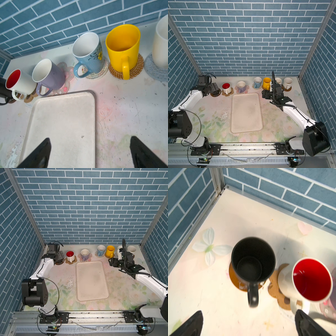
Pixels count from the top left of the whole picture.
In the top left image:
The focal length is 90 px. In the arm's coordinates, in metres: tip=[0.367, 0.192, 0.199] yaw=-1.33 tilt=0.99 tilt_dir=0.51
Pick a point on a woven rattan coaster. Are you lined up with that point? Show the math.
Woven rattan coaster: at (137, 70)
Spot straight below the gripper: (115, 140)
Offset right in the image ≈ 0.091 m
Offset up in the image ≈ 0.181 m
Image right, in the arm's axes = (cos(yaw), sin(yaw)) = (cos(-1.33), sin(-1.33)) = (0.238, -0.971)
Image up, in the arm's axes = (-sin(yaw), cos(yaw)) = (0.971, 0.238)
Move = offset right × image right + offset up × image up = 0.091 × (0.238, -0.971) + 0.181 × (0.971, 0.238) = (0.197, -0.045) m
New position = tip + move = (0.367, 0.192) + (0.197, -0.045) = (0.564, 0.147) m
Length of the move = √(0.197² + (-0.045)²) = 0.202 m
Lined up (within 0.02 m)? 0.202 ≥ 0.02, so no
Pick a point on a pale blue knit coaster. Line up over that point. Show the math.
Pale blue knit coaster: at (156, 72)
Spot straight below the gripper: (115, 140)
Offset right in the image ≈ 0.136 m
Offset up in the image ≈ 0.158 m
Image right, in the arm's axes = (cos(yaw), sin(yaw)) = (cos(-1.33), sin(-1.33)) = (0.238, -0.971)
Image up, in the arm's axes = (-sin(yaw), cos(yaw)) = (0.971, 0.238)
Move = offset right × image right + offset up × image up = 0.136 × (0.238, -0.971) + 0.158 × (0.971, 0.238) = (0.186, -0.094) m
New position = tip + move = (0.367, 0.192) + (0.186, -0.094) = (0.553, 0.098) m
Length of the move = √(0.186² + (-0.094)²) = 0.208 m
Lined up before moving (within 0.02 m)? 0.208 ≥ 0.02, so no
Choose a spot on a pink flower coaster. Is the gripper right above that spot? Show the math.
Pink flower coaster: at (67, 75)
Spot straight below the gripper: (115, 140)
Offset right in the image ≈ -0.164 m
Offset up in the image ≈ 0.227 m
Image right, in the arm's axes = (cos(yaw), sin(yaw)) = (cos(-1.33), sin(-1.33)) = (0.238, -0.971)
Image up, in the arm's axes = (-sin(yaw), cos(yaw)) = (0.971, 0.238)
Move = offset right × image right + offset up × image up = -0.164 × (0.238, -0.971) + 0.227 × (0.971, 0.238) = (0.181, 0.213) m
New position = tip + move = (0.367, 0.192) + (0.181, 0.213) = (0.548, 0.405) m
Length of the move = √(0.181² + 0.213²) = 0.280 m
Lined up (within 0.02 m)? 0.280 ≥ 0.02, so no
